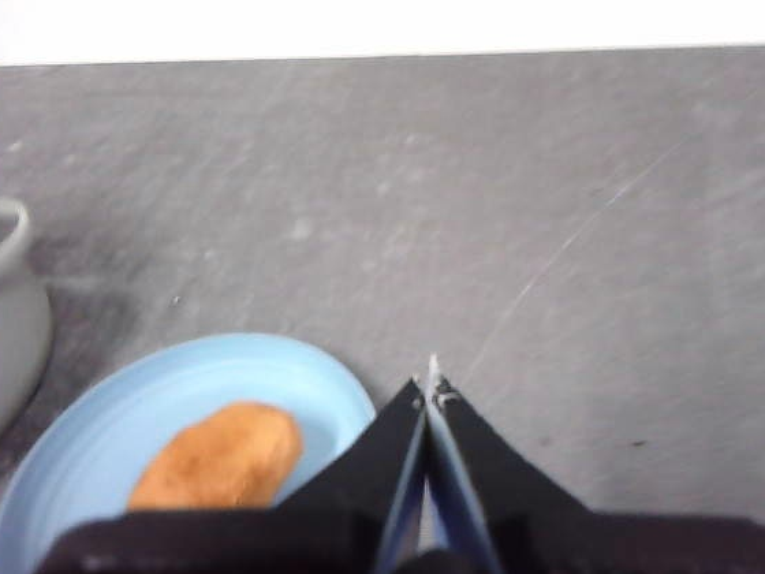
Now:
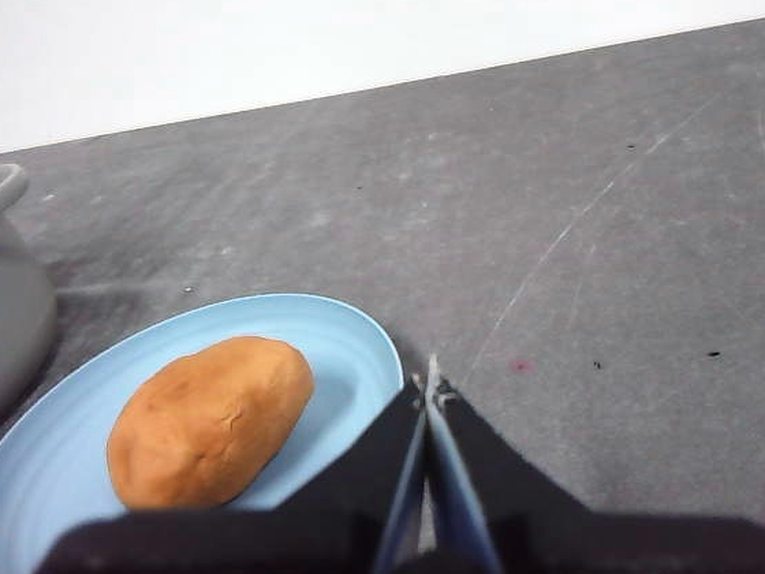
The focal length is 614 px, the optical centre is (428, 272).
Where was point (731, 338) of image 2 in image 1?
[650, 429]
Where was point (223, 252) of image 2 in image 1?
[206, 255]
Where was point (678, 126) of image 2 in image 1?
[639, 175]
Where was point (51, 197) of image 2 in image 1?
[19, 146]
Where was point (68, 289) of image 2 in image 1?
[55, 278]
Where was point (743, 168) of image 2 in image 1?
[688, 240]
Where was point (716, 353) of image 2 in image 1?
[636, 443]
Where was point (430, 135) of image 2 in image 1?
[409, 138]
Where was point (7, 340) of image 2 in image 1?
[15, 366]
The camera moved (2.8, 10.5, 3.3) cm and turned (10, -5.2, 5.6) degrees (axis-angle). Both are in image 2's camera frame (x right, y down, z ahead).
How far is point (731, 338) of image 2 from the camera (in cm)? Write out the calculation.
Match in image 1: (650, 429)
Lens distortion: small
With the camera's turn undone = (650, 429) rotated by (-10, 5.2, -5.6) degrees = (753, 531)
Parallax in y = 531 - 338 = 193 px
Pixels from centre = 531 - 272 = 259 px
Depth = (focal length * move down - pixels from centre * move ahead) / parallax = (614 * 10.5 - 259 * 3.3) / 193 = (6447 - 854.7) / 193 = 5592.3 / 193 = 29.0 cm
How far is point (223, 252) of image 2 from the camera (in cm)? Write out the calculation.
Match in image 1: (206, 255)
Lens distortion: small
With the camera's turn undone = (206, 255) rotated by (-10, 5.2, -5.6) degrees = (269, 381)
Parallax in y = 381 - 252 = 129 px
Pixels from centre = 381 - 272 = 109 px
Depth = (focal length * move down - pixels from centre * move ahead) / parallax = (614 * 10.5 - 109 * 3.3) / 129 = (6447 - 359.7) / 129 = 6087.3 / 129 = 47.2 cm
